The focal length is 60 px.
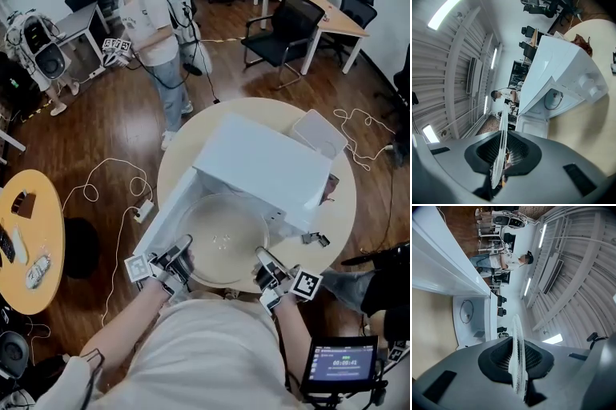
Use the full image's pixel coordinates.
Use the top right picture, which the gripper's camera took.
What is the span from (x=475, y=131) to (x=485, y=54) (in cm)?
425.1

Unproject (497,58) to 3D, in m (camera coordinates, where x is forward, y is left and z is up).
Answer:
(3.284, 1.014, 2.860)

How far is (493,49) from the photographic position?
9.552ft

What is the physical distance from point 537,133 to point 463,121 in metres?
3.192

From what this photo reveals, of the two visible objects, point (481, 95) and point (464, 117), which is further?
point (481, 95)

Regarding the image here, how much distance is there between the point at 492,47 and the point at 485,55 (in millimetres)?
1182

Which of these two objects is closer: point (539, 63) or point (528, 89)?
point (539, 63)

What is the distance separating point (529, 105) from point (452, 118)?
2313 mm

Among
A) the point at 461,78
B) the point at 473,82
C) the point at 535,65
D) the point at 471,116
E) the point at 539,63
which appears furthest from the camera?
the point at 471,116

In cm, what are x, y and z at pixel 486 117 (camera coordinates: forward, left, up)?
(424.4, 211.2, -120.8)

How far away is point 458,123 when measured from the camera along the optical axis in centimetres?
182.8

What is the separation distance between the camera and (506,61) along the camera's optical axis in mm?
3692

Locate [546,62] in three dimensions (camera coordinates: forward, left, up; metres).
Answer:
(0.180, -0.117, 0.134)

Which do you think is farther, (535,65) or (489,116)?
(489,116)

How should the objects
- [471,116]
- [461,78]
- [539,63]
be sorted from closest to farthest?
[539,63] → [461,78] → [471,116]

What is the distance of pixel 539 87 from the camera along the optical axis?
0.696ft

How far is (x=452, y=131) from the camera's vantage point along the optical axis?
139.9 cm

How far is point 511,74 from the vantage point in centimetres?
397.3

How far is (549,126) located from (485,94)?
14.110 feet

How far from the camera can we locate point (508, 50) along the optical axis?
342.8cm

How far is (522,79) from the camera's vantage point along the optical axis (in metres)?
4.046

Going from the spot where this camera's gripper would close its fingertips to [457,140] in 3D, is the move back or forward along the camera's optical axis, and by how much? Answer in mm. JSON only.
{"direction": "back", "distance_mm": 56}

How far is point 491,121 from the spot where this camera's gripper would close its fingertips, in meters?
4.662

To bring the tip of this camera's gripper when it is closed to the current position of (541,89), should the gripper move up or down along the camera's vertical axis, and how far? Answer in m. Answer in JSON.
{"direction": "up", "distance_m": 0.093}

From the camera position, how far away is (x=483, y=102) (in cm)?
395.5

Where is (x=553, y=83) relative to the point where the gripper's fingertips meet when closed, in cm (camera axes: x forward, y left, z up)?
(6.1, -14.6, 10.6)

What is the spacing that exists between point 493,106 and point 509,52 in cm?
414.5
